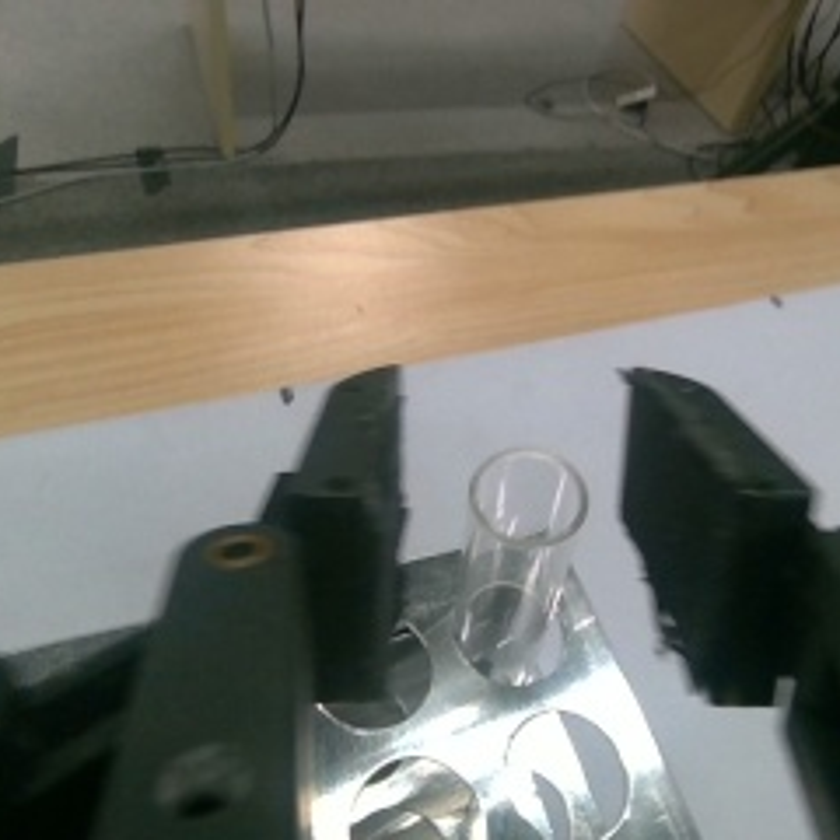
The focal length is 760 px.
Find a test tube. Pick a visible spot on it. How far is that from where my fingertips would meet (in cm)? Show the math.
Where the fingertips would meet: at (501, 470), depth ≈ 11.4 cm
Test tube: at (526, 491), depth ≈ 10.2 cm
Ahead = object depth - fingertip depth = 10.2 - 11.4 = -1.2 cm
Right of the fingertips ≈ 0.2 cm
Down from the fingertips ≈ 0.2 cm
Straight-line distance = √(ahead² + right² + down²) = √((-1.2)² + 0.2² + 0.2²) = 1.2 cm
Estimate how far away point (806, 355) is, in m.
0.289
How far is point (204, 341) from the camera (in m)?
0.279
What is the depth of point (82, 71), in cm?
160.2
